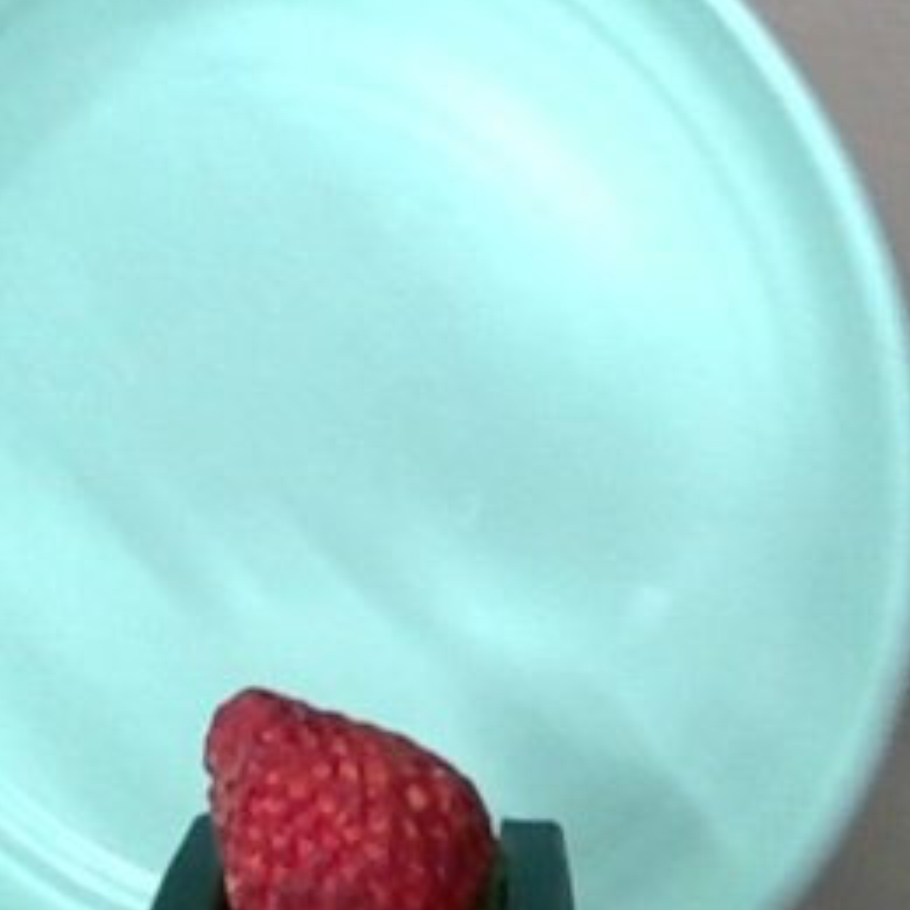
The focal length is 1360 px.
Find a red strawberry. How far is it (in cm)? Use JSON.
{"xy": [348, 848], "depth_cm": 13.8}
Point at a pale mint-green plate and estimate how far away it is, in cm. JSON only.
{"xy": [239, 281], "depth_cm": 20.8}
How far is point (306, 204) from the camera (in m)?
0.204
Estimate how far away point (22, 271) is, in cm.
21.6
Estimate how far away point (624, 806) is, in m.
0.204
